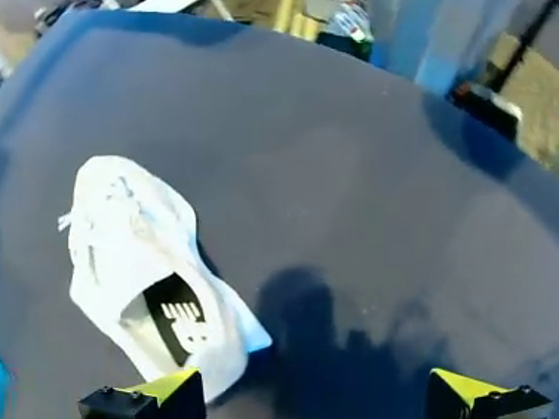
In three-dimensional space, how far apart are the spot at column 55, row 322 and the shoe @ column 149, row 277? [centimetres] 22.5 cm
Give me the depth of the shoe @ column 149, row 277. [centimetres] I'd say 21.8 cm.
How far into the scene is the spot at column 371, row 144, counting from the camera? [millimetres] The camera is 332 mm from the spot at column 371, row 144.
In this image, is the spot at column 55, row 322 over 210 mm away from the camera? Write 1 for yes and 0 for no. 1
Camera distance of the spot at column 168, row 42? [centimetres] 44.7 cm or so.
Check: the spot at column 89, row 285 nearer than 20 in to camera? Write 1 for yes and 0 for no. 1
